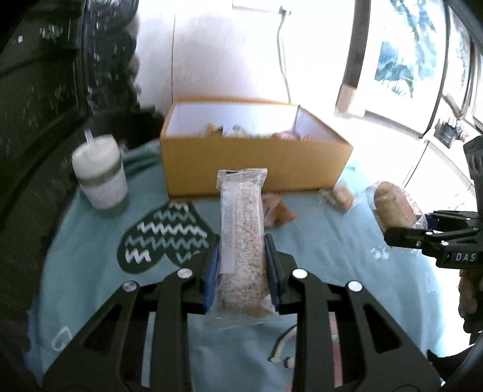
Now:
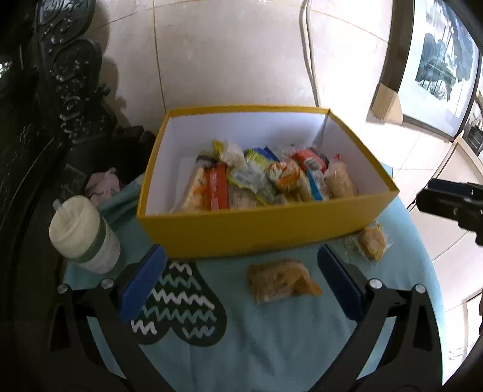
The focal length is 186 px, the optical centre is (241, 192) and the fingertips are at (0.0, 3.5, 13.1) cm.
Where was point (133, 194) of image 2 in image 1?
[143, 154]
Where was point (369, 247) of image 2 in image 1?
[338, 195]
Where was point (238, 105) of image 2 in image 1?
[230, 98]
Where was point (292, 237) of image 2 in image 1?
[272, 176]
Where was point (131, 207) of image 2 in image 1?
[140, 165]
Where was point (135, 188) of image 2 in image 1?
[145, 149]
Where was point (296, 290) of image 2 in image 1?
[278, 218]
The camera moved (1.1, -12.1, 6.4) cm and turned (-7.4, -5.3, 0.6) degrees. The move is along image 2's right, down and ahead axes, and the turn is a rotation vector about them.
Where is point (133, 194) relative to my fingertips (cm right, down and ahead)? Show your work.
Match in image 1: (143, 154)
Lens distortion: too large to triangulate
Depth by eye ≈ 27.2 cm
Right of the camera ≈ -17.9 cm
Down from the camera ≈ 0.5 cm
From the fingertips = (right, down, depth) - fingertips = (-17.9, 0.5, 27.2) - (0.0, 3.5, 13.1) = (-17.9, -3.0, 14.1) cm
Would the fingertips close on that exact spot? no
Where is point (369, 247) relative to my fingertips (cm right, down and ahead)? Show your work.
Match in image 1: (338, 195)
Lens distortion: too large to triangulate
Depth by eye ≈ 23.5 cm
Right of the camera ≈ 20.5 cm
Down from the camera ≈ 8.8 cm
From the fingertips = (right, down, depth) - fingertips = (20.5, 8.8, 23.5) - (0.0, 3.5, 13.1) = (20.5, 5.3, 10.4) cm
Would the fingertips close on that exact spot? no
